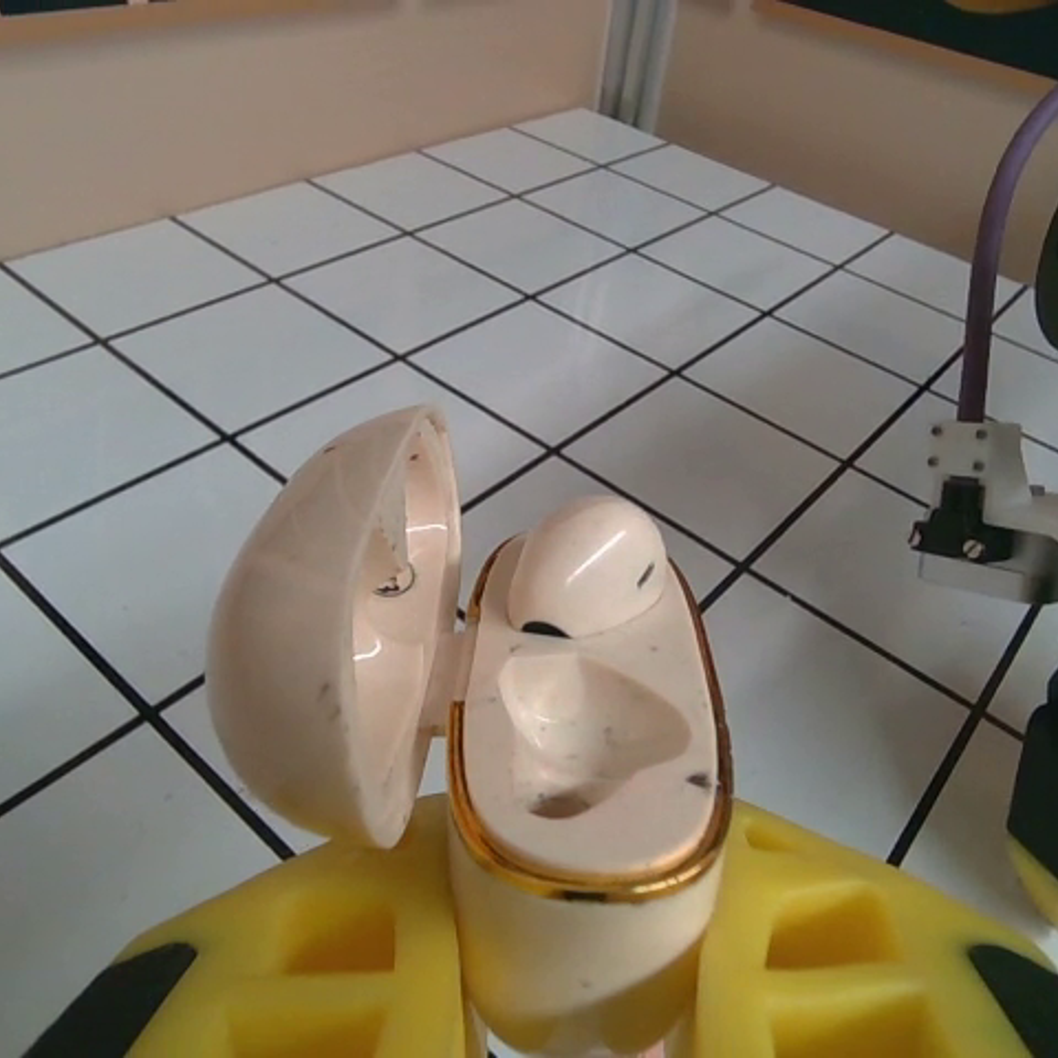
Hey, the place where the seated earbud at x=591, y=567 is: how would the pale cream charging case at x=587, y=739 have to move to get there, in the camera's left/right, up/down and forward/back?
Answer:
right 0.1 centimeters, up 1.4 centimeters, forward 0.8 centimeters
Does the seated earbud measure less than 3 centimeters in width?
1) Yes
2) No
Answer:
1)
